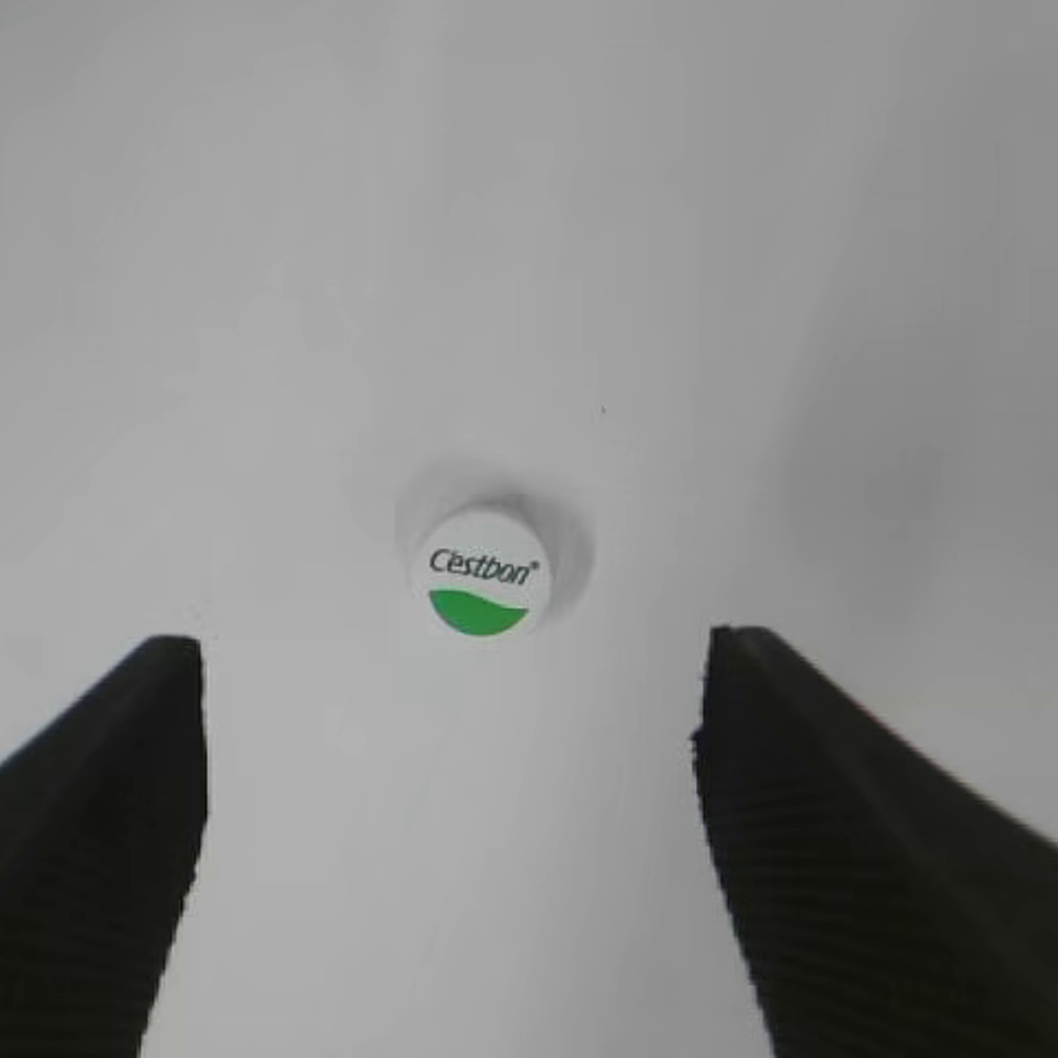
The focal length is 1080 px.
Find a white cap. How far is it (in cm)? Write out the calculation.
Location: (481, 578)
Edge pixels: (413, 570), (549, 570)
Apparent size = 549 - 413 = 136 px
Physical size: about 2.8 cm
Depth = focal length * physical size / apparent size = 1080 * 2.8 / 136 = 22.2 cm
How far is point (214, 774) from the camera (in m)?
0.24
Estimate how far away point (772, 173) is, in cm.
22.2
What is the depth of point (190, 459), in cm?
23.0
